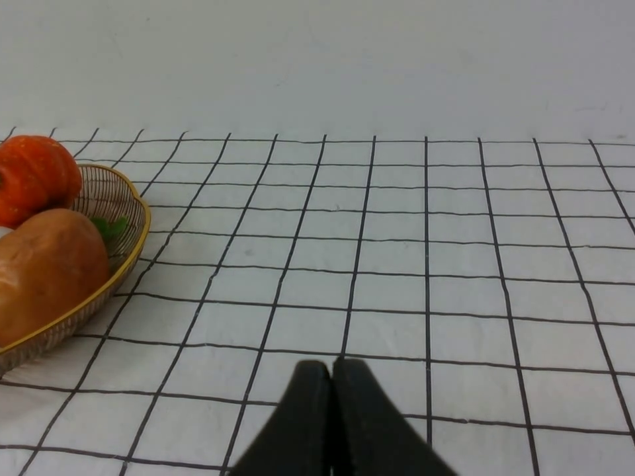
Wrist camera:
Question: How far is the point at column 519, row 37 from where the picture was taken (centimetres)? Round it.
Answer: 50

Question: Answer this for the image: the point at column 403, row 94 closer to the camera than the point at column 56, row 249? Return a boolean.
Answer: false

Question: Need depth of the point at column 170, row 144 from the camera. I need it in centimetres. Round it.
Answer: 59

Question: By what amount is the point at column 538, row 288 deeper than the point at column 594, row 389 (centimetres)? Round it.
Answer: 7

